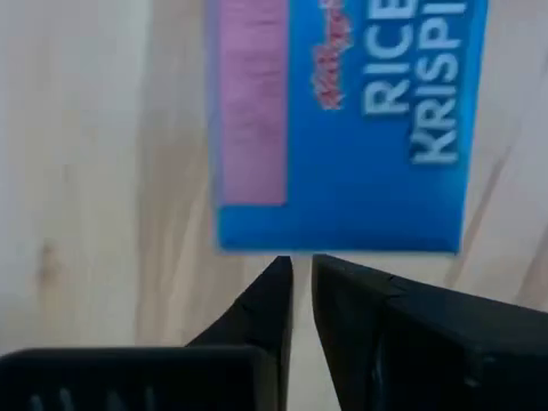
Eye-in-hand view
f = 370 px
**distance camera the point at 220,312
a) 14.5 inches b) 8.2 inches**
b

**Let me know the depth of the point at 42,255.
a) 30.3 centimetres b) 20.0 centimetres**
b

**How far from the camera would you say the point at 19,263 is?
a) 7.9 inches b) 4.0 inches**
a

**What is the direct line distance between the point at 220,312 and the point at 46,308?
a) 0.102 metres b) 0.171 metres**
a

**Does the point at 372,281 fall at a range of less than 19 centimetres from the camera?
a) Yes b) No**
a

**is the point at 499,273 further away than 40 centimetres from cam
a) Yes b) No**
b

